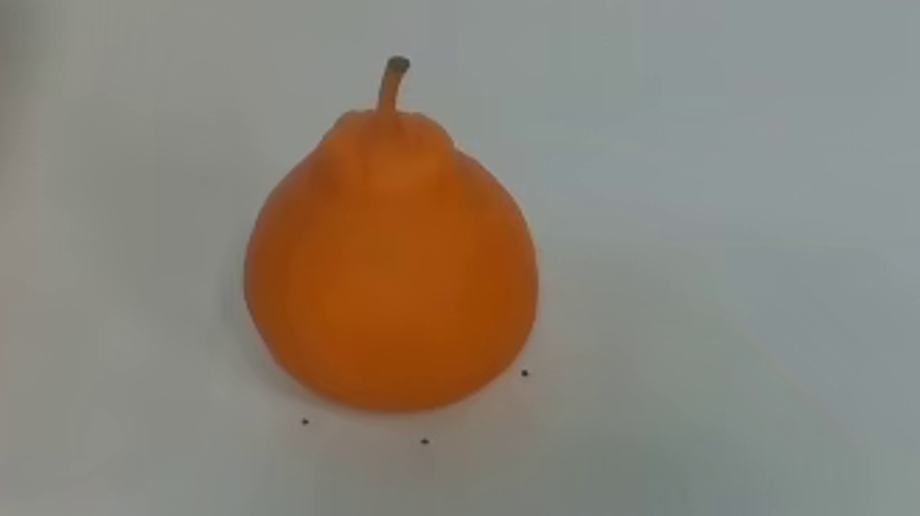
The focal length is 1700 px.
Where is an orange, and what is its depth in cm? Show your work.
Position in the image: (394, 259)
Opposite edges: (303, 162), (479, 388)
Span in pixels = √((479 - 303)² + (388 - 162)²) = 286 px
Actual span ≈ 8.0 cm
Distance = focal length × actual span / span in pixels = 1700 × 8.0 / 286 = 47.6 cm
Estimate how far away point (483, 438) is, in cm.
49.4
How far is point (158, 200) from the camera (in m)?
0.558
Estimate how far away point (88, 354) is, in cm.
51.3
